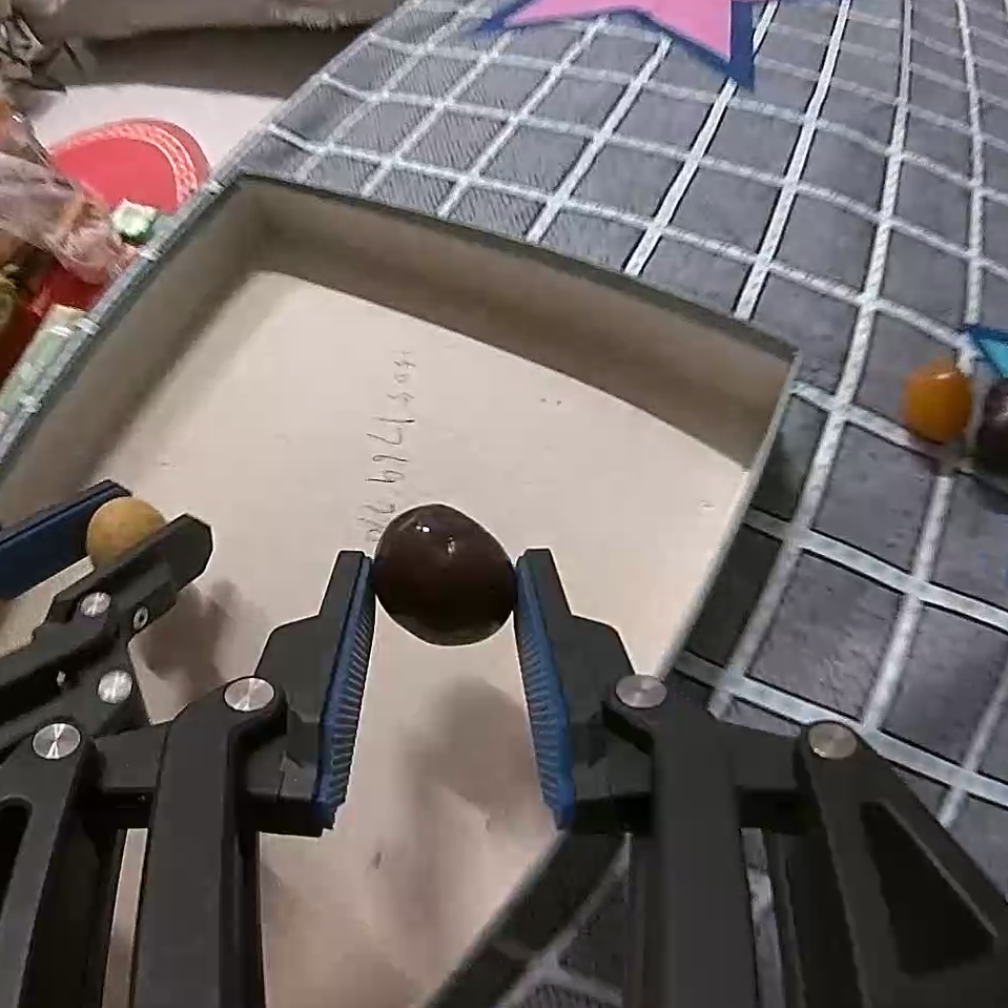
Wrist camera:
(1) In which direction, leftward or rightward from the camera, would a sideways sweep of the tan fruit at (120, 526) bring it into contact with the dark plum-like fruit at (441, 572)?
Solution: rightward
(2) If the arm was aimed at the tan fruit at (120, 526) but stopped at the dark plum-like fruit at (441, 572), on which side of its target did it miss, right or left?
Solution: right
